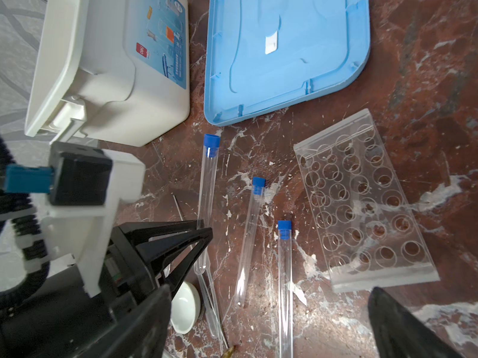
what in-plane offset gets the end effector aligned with the white dish @ (x=185, y=305) in the wrist cam view
I need it in centimeters.
Answer: 11.9 left / 20.5 down
how far do the fingers have to go forward to get to the white dish @ (x=185, y=305)
I need it in centimeters. Number only.
Answer: 13.1
Tell me whether the jaws would still fall short of the test tube @ (x=257, y=195) once pushed 9 centimeters along their axis. Reply YES or NO.
Answer: YES
How far do the fingertips need to slide left or right to match up with the test tube @ (x=257, y=195) in centimeters?
Answer: 1.0 left
